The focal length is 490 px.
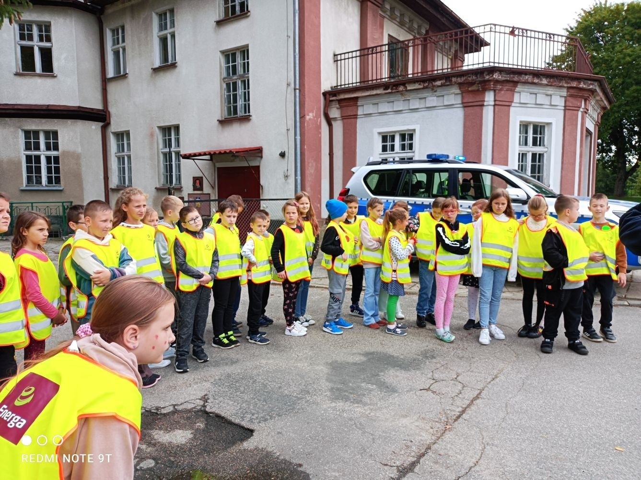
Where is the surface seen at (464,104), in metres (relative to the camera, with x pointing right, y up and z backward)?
(3.60, 3.38, -12.23)

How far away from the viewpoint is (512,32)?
12.4 meters

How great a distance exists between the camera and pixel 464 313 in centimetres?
709

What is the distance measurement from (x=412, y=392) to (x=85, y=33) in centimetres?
1883

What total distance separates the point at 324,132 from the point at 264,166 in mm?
2052

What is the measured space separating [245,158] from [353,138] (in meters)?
3.33

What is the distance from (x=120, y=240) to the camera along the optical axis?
4.66m

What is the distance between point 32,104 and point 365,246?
16.4 metres

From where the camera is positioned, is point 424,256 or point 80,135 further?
point 80,135

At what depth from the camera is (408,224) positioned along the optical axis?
6.55 m

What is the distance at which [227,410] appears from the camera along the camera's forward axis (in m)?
3.87

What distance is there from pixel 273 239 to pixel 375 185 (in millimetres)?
4610

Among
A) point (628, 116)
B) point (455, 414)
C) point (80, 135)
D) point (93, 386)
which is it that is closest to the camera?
point (93, 386)

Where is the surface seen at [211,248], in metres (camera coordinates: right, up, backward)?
(-1.13, -0.09, -5.07)

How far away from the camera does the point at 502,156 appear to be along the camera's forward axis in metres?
12.2

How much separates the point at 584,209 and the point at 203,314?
6365mm

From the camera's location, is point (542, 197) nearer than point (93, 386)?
No

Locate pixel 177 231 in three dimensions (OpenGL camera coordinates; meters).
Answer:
(-1.58, 0.09, -5.39)

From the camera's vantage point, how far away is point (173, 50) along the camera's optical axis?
16406 mm

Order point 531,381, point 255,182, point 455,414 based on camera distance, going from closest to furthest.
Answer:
point 455,414
point 531,381
point 255,182

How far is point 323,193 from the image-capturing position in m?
14.5

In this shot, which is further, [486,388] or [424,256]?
[424,256]

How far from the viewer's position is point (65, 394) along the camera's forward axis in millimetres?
1356
